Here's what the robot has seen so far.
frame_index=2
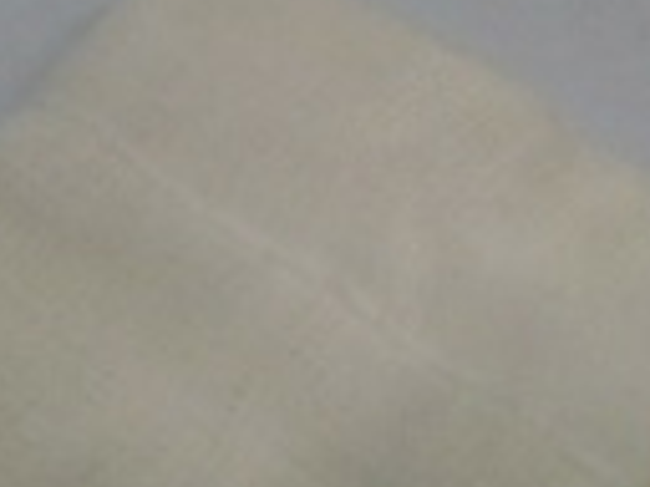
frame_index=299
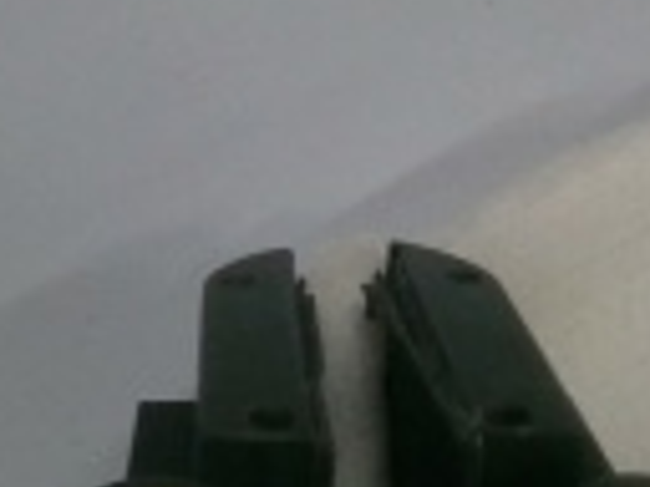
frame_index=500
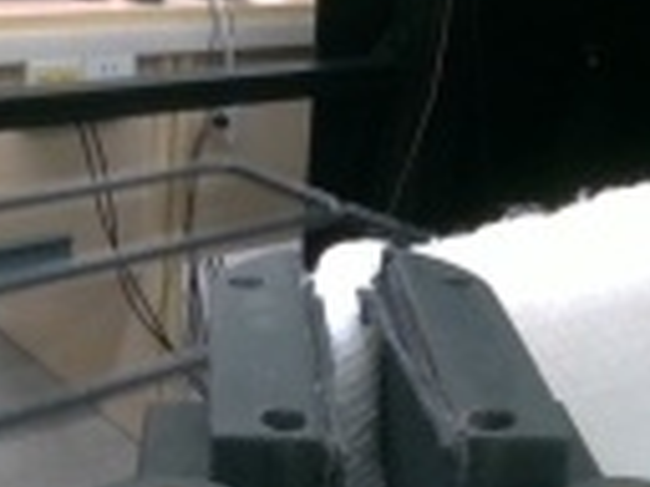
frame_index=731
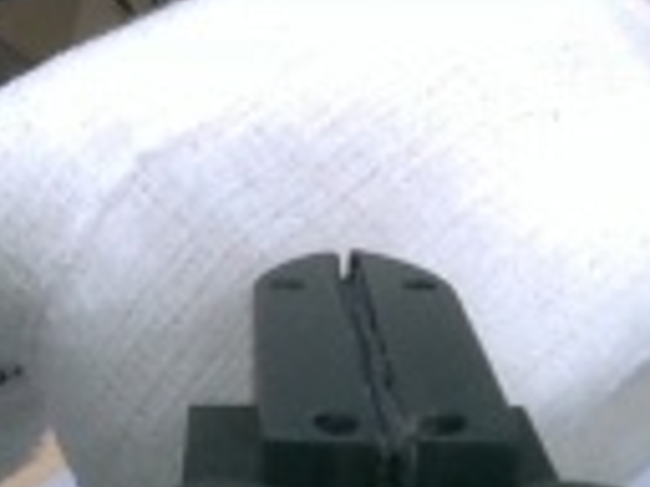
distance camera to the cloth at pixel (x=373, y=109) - 11.8 cm
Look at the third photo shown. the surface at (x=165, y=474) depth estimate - 8.3 cm
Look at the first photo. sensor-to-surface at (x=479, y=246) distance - 17.6 cm
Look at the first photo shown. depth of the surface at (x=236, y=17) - 19.8 cm
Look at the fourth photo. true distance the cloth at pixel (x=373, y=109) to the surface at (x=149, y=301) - 3.2 cm
